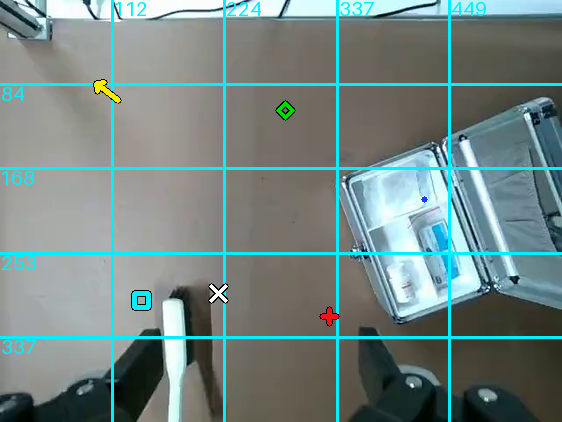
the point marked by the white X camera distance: 66 cm
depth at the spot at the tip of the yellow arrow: 66 cm
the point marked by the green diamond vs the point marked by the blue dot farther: the point marked by the green diamond
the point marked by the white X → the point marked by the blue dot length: 41 cm
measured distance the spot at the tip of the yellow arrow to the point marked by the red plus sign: 64 cm
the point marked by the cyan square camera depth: 67 cm
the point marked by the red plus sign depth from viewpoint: 65 cm
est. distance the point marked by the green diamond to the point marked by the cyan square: 46 cm
